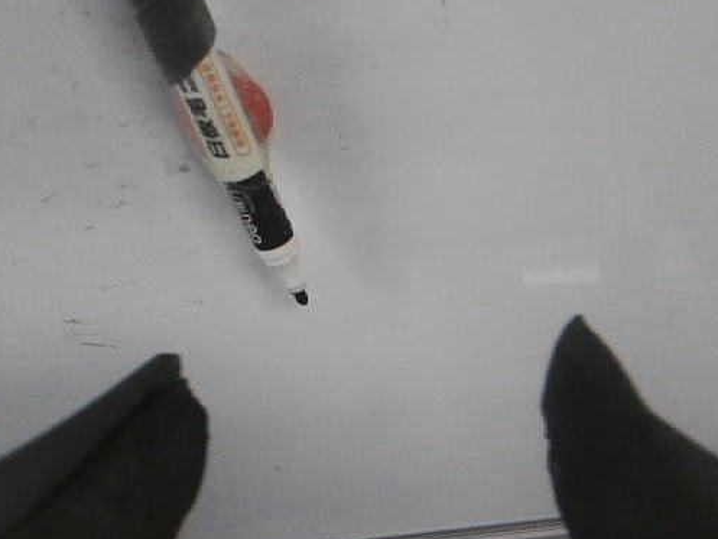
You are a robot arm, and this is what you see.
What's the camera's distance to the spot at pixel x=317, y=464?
33.0 centimetres
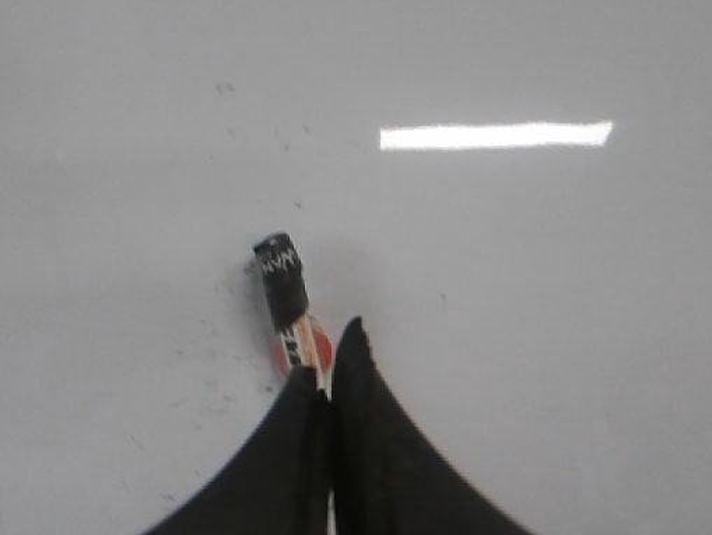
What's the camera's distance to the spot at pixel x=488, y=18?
33.2 centimetres
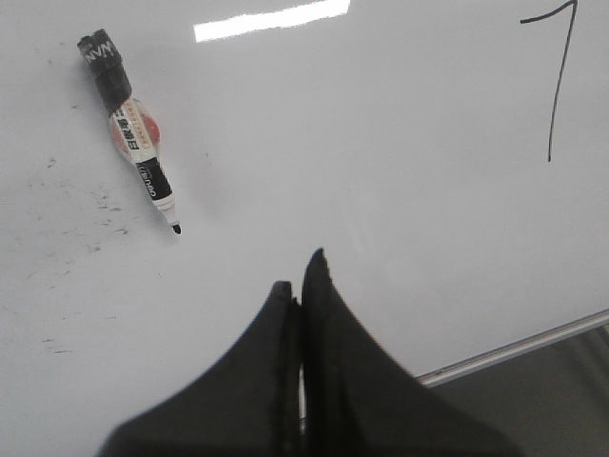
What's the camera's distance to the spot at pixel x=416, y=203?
39.7 centimetres
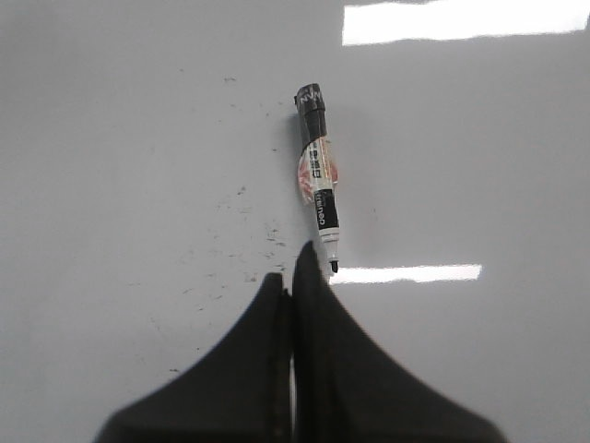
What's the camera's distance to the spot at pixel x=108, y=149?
35.5 centimetres
